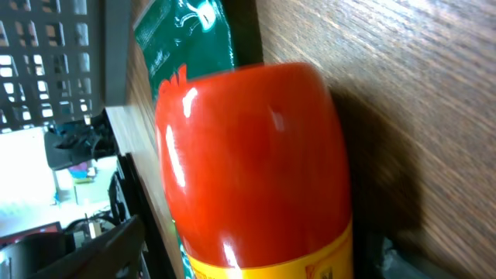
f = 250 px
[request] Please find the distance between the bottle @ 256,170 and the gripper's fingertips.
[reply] Approx. 3.9 cm
